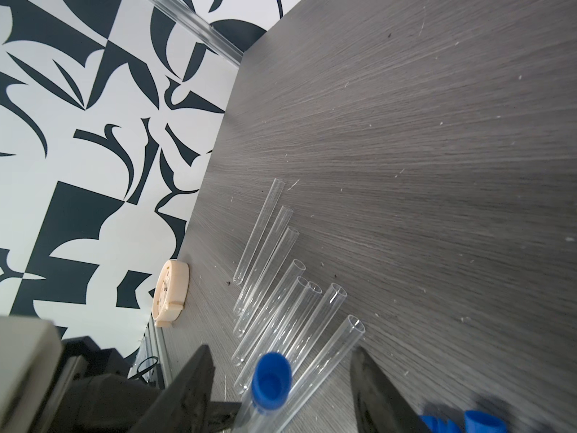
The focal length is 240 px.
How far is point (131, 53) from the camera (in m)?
0.588
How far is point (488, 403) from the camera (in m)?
0.123
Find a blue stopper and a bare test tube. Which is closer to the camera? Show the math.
Blue stopper: at (487, 420), depth ≈ 11.7 cm
Bare test tube: at (277, 185), depth ≈ 34.7 cm
Comparison: 11.7 < 34.7
Closer to the camera: blue stopper
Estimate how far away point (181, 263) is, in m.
0.577
